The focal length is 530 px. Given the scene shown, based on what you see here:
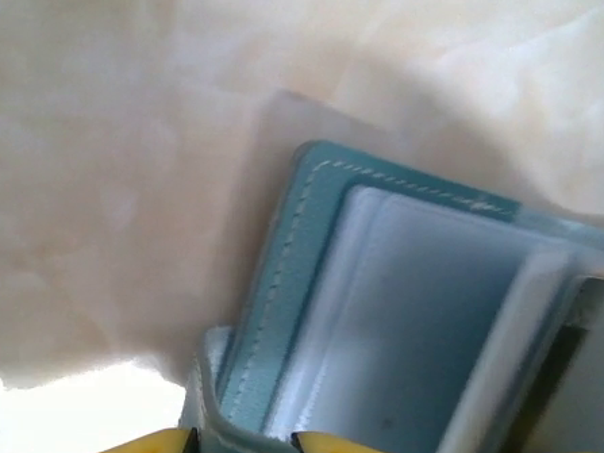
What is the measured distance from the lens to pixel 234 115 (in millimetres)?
101

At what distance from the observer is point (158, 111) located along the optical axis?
0.310 feet

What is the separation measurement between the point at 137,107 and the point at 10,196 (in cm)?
2.7

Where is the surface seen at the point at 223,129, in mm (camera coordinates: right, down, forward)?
(-15, -18, 100)

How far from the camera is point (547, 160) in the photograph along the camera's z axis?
136 mm

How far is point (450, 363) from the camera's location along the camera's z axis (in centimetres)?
13.0

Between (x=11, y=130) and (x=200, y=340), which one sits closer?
(x=11, y=130)

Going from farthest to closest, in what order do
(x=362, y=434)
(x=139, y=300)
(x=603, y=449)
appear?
(x=603, y=449) > (x=362, y=434) > (x=139, y=300)

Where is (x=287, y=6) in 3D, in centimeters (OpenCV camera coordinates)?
(-0.3, -4.0, 9.9)

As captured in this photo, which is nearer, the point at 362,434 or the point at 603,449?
the point at 362,434

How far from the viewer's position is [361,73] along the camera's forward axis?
0.358 feet

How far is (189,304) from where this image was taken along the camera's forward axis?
4.21 inches

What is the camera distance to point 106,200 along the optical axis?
0.310ft

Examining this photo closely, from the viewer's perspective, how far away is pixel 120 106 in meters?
0.092

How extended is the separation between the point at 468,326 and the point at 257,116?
0.070m

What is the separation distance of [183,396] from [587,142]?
0.376ft

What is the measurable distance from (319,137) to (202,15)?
0.032m

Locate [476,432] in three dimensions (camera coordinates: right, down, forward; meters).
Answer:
(0.044, 0.053, 0.138)

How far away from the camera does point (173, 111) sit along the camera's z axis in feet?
0.314

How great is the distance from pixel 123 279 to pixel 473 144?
82 millimetres

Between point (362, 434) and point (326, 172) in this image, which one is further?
point (362, 434)

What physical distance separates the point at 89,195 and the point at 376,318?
0.212 feet

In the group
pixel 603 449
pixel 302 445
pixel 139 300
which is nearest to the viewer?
pixel 302 445
